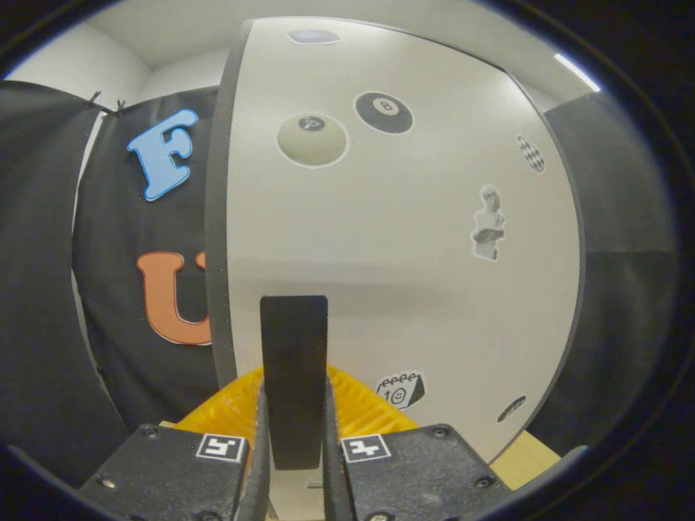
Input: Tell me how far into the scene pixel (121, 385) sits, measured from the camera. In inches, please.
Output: It's 20.8 inches away.
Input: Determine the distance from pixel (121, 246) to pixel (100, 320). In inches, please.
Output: Around 13.1 inches, point to point.
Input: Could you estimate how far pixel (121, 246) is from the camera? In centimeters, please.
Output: Pixel (121, 246) sits about 62.3 centimeters away.
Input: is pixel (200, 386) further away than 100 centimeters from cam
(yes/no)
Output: No.
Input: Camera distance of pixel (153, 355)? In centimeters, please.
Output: Around 59.8 centimeters.
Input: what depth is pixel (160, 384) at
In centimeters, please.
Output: 57.9 centimeters or so.
